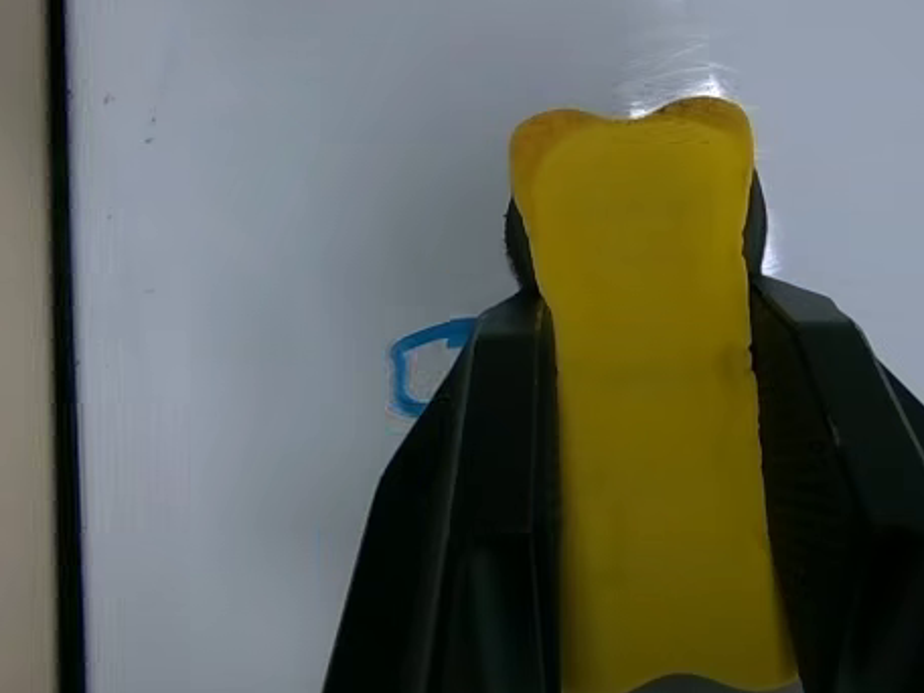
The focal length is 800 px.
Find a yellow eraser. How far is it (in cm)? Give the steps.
Pixel: (645, 422)
Edge pixels: (628, 118), (675, 673)
Size in pixels = √((675 - 628)² + (673 - 118)²) = 557 px
Physical size ≈ 5.8 cm
Depth = focal length × physical size / size in pixels = 800 × 5.8 / 557 = 8.3 cm
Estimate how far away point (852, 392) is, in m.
0.07
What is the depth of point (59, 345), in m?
0.13
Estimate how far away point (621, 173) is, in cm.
9.1
